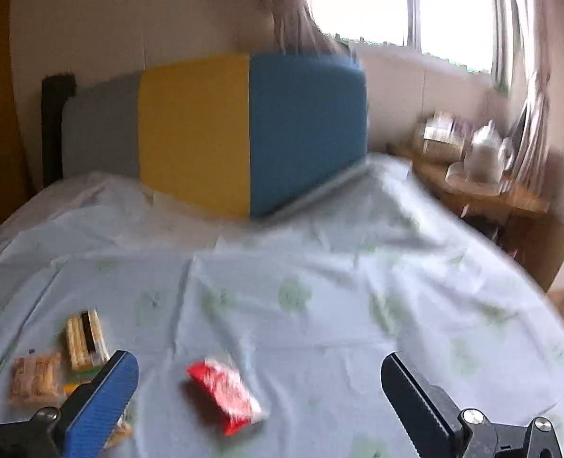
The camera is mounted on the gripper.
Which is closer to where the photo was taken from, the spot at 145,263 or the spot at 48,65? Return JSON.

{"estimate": "spot at 145,263"}

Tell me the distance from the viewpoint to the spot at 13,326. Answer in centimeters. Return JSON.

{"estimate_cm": 27.3}

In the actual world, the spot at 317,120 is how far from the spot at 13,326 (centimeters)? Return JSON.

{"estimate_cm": 92.3}

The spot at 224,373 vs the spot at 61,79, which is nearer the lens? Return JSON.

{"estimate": "spot at 224,373"}

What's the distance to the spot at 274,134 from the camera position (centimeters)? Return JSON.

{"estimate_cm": 88.0}

